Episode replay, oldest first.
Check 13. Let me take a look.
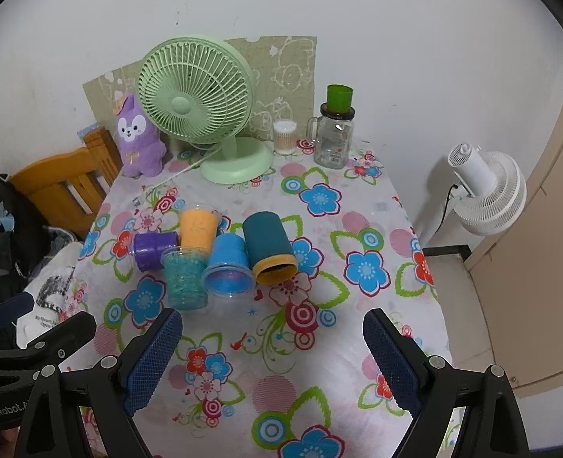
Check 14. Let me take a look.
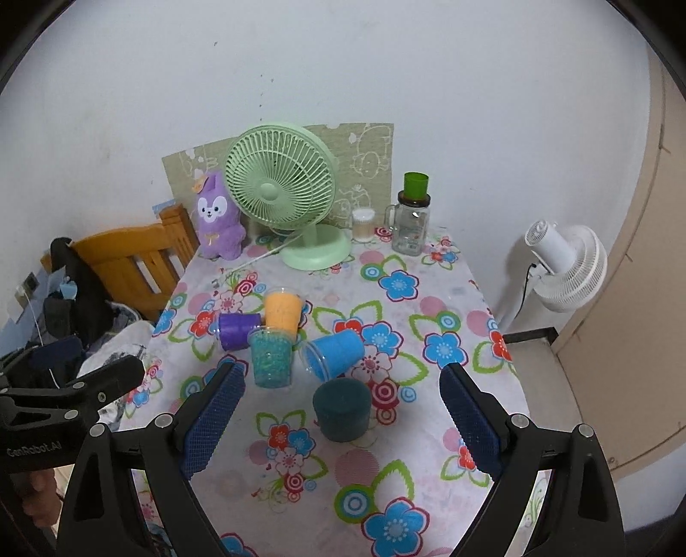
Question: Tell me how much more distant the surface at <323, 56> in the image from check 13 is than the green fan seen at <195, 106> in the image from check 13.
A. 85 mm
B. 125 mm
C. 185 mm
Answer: B

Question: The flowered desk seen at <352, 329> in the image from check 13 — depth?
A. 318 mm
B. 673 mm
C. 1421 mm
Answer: A

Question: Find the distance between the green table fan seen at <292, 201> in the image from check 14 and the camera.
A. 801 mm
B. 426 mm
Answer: B

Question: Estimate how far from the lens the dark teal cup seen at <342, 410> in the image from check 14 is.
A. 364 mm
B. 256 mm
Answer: B

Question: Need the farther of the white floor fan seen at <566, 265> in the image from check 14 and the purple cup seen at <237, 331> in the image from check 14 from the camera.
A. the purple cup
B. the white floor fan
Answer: B

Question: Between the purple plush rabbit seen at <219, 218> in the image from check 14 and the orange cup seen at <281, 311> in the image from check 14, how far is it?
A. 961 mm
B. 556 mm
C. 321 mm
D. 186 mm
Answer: C

